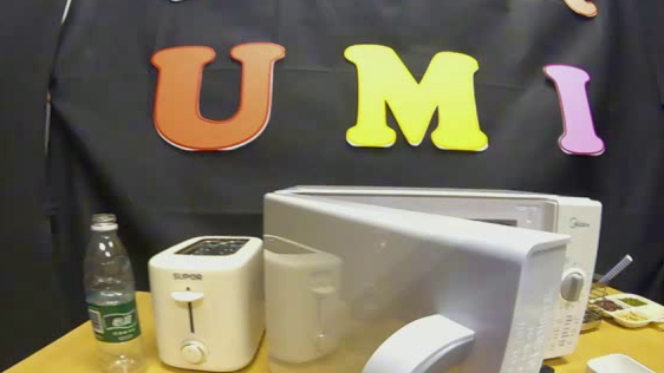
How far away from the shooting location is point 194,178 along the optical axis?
769 millimetres

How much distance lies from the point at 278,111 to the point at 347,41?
26.1 centimetres

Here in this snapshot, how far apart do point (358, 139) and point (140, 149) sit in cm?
48.2

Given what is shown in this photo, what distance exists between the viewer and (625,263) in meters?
0.44

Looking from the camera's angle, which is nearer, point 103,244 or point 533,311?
point 533,311

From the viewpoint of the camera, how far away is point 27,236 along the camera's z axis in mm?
601

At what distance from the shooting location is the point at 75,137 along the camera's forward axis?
0.71 meters

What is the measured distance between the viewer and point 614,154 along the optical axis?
0.84m

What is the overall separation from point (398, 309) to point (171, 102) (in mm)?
775

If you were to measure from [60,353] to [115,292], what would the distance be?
0.17 m

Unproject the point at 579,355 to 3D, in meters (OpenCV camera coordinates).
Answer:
(0.357, 0.256, 0.398)

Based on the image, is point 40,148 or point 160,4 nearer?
point 40,148

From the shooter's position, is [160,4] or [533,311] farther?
[160,4]

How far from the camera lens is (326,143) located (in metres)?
0.81

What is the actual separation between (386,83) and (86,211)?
76.3 centimetres

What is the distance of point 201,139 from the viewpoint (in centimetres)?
77.8

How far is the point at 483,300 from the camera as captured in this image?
0.385 ft

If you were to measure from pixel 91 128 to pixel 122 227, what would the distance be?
27.1 centimetres

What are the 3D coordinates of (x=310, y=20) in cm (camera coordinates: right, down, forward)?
(-4.7, -46.0, 83.7)

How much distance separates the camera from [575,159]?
836 mm

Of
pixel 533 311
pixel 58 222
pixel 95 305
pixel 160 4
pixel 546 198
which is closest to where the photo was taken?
pixel 533 311

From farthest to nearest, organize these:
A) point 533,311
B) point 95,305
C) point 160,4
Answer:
point 160,4 → point 95,305 → point 533,311

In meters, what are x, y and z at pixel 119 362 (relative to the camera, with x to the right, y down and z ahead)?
(-0.240, 0.221, 0.333)
